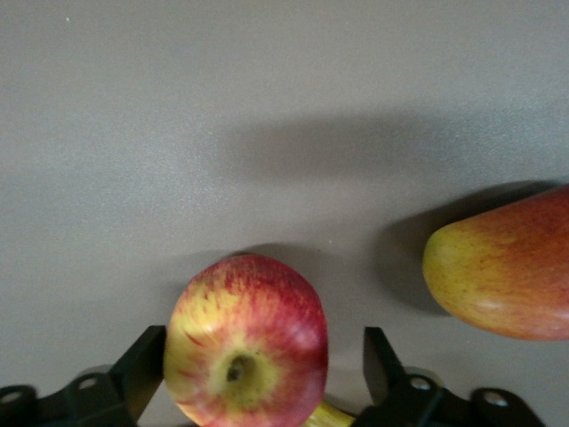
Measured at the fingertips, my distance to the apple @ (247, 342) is 0.039 m.
